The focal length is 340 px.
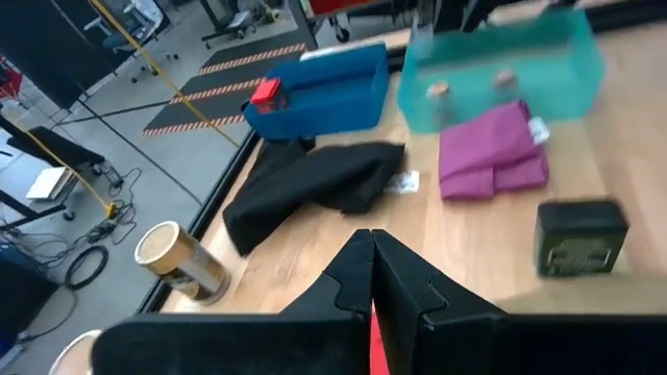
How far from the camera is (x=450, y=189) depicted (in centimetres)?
41.0

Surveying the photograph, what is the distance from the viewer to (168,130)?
3031 mm

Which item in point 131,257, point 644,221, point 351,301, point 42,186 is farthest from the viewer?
point 42,186

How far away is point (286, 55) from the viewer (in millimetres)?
3215

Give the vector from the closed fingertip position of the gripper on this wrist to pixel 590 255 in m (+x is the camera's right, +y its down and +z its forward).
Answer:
(0.206, 0.036, 0.175)

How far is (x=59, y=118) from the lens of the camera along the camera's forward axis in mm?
4263

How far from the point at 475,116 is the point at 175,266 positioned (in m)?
0.43

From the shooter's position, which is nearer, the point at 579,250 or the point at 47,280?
the point at 579,250

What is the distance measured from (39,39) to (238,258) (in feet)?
17.27

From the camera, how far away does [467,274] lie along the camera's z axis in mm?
352

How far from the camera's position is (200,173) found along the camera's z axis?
2355 millimetres

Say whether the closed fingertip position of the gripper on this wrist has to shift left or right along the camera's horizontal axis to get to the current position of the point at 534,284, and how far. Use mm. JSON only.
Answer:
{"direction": "right", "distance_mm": 180}

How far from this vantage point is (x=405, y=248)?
0.09 meters

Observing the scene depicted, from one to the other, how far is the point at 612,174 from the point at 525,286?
6.74 inches

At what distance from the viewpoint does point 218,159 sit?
7.836ft

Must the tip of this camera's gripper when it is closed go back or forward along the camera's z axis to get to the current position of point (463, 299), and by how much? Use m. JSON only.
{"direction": "back", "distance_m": 0.047}

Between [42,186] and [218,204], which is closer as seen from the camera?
[218,204]

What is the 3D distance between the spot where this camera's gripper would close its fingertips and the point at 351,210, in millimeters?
337

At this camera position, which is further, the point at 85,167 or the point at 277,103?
the point at 85,167

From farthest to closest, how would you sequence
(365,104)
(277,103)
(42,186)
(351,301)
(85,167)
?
1. (85,167)
2. (42,186)
3. (277,103)
4. (365,104)
5. (351,301)

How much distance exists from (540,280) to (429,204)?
149 millimetres

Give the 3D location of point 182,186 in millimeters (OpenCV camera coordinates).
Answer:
(-1038, -26, 2280)

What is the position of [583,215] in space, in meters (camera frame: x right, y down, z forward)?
(0.197, 0.019, 0.267)

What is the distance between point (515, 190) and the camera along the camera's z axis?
39.9 cm

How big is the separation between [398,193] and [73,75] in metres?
5.46

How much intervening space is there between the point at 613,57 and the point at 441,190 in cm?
34.4

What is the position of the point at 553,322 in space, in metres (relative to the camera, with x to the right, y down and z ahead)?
(0.022, 0.013, 0.034)
